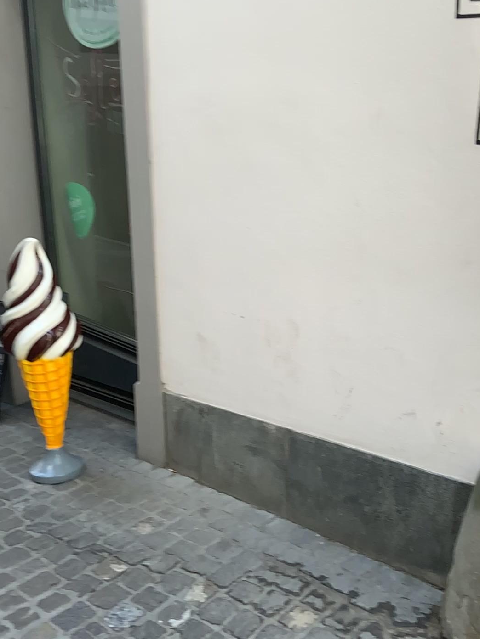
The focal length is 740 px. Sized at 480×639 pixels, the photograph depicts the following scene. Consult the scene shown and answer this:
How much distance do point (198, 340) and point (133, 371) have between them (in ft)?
2.96

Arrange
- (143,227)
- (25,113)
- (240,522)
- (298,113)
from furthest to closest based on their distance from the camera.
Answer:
(25,113) > (143,227) > (240,522) > (298,113)

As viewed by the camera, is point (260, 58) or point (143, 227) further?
point (143, 227)

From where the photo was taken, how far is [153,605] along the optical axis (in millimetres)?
2085

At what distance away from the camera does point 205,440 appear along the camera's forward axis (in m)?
2.72

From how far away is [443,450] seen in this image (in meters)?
1.95

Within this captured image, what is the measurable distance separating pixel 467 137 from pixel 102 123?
2.68 m

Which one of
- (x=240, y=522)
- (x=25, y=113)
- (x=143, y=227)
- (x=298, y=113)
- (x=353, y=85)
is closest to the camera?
(x=353, y=85)

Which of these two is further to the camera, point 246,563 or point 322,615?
point 246,563

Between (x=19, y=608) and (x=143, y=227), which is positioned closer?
(x=19, y=608)

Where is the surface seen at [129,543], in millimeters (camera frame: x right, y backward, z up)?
(-362, -2419, -737)

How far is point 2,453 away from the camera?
3.25 metres

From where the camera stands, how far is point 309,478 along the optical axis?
2347mm

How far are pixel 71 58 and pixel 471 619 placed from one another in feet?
9.81

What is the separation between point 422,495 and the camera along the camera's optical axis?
2015mm

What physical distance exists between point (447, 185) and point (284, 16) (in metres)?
0.69

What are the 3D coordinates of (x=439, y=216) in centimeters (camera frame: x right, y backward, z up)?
(50, -183, 26)

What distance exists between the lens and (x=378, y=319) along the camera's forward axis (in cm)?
203

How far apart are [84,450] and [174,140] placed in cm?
142

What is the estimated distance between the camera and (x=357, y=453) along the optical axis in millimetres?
2176

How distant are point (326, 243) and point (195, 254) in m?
0.60

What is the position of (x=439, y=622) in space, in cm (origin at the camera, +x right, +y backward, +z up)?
(52, -188, -79)

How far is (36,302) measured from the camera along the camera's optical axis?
2.81m
